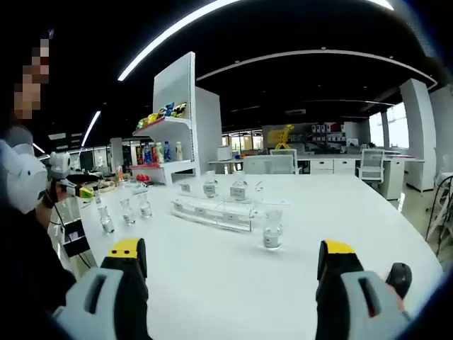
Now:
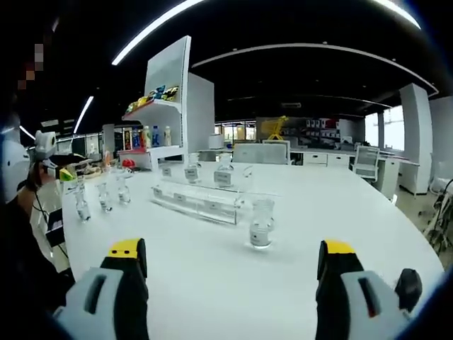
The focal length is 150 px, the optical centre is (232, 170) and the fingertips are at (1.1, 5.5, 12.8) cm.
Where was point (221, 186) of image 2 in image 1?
[236, 200]
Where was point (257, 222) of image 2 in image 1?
[269, 228]
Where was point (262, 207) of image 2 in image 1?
[273, 215]
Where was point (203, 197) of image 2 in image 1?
[222, 210]
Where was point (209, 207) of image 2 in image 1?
[228, 218]
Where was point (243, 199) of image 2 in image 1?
[256, 210]
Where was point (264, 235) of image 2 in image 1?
[275, 238]
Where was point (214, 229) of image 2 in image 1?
[231, 236]
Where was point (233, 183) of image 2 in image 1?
[247, 197]
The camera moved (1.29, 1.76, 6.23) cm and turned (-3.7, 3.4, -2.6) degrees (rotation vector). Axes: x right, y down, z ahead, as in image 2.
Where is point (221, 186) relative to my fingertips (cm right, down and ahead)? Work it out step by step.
Match in image 1: (236, 200)
Lens distortion: small
Without the rotation = (236, 200) rotated by (3.7, -3.4, 2.6) degrees = (226, 190)
Parallax in x = 226 - 221 = 5 px, too small to triangulate
Estimated depth: about 39.2 cm
Right of the camera: about -3.0 cm
Down from the camera: about 4.3 cm
Offset = (right, down, depth) - fingertips = (-3.0, 4.3, 39.2) - (1.1, 5.5, 12.8) = (-4.1, -1.2, 26.4) cm
Between the fingers? no
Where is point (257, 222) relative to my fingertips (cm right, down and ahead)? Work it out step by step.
Match in image 1: (269, 228)
Lens distortion: small
Without the rotation = (269, 228) rotated by (3.7, -3.4, 2.6) degrees = (257, 218)
Parallax in y = 218 - 222 = -4 px, too small to triangulate
Estimated depth: about 24.6 cm
Right of the camera: about 4.4 cm
Down from the camera: about 8.9 cm
Offset = (right, down, depth) - fingertips = (4.4, 8.9, 24.6) - (1.1, 5.5, 12.8) = (3.3, 3.4, 11.8) cm
Between the fingers? no
